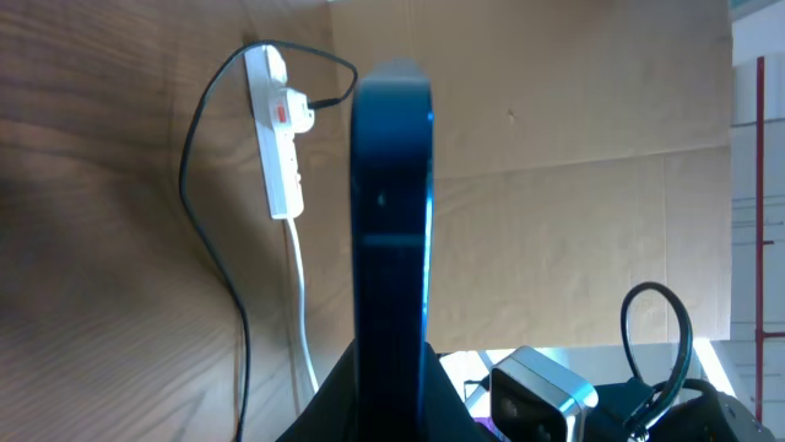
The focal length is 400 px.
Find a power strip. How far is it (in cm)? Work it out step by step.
Pixel: (279, 103)
Edge pixels: (272, 45), (300, 212)
Apparent size = sqrt((300 - 272)**2 + (212 - 45)**2) = 169 px
Physical size ~ 20.4 cm
Distance from the camera = focal length * physical size / apparent size = 400 * 20.4 / 169 = 48.3 cm
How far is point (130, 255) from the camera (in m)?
0.269
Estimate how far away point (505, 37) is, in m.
0.824
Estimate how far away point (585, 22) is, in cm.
79.5
